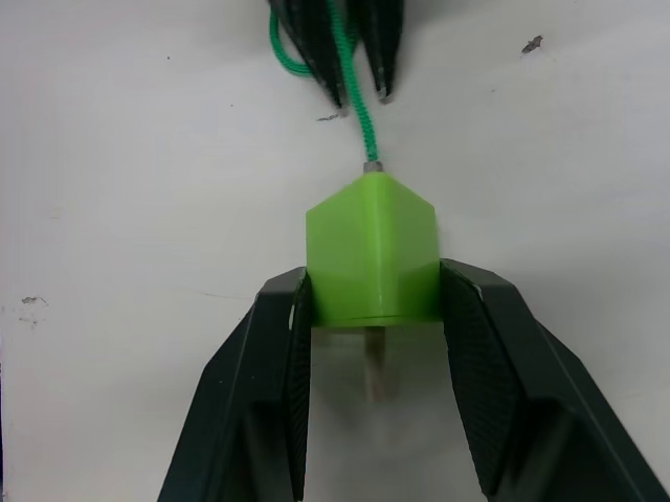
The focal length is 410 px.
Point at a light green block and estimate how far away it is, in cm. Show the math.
Position in the image: (373, 253)
Edge pixels: (373, 173), (373, 325)
Apparent span = 325 - 173 = 152 px
True span: about 3.1 cm
Depth = focal length * true span / apparent span = 410 * 3.1 / 152 = 8.4 cm
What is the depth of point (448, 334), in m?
0.09
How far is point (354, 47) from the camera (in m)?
0.12
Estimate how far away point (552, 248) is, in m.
0.10
